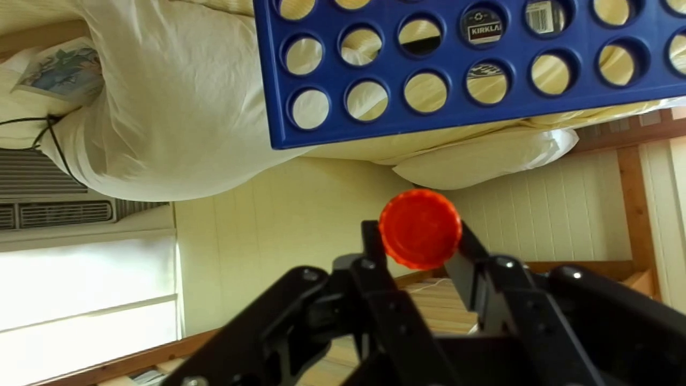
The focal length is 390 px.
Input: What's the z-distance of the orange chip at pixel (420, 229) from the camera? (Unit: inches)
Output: ~5.9 inches
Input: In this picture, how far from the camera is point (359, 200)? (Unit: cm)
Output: ~195.2 centimeters
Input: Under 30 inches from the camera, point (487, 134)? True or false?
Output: false
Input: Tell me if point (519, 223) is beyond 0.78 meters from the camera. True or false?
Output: true
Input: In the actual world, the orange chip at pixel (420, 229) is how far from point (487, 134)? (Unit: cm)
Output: ~144.3 centimeters
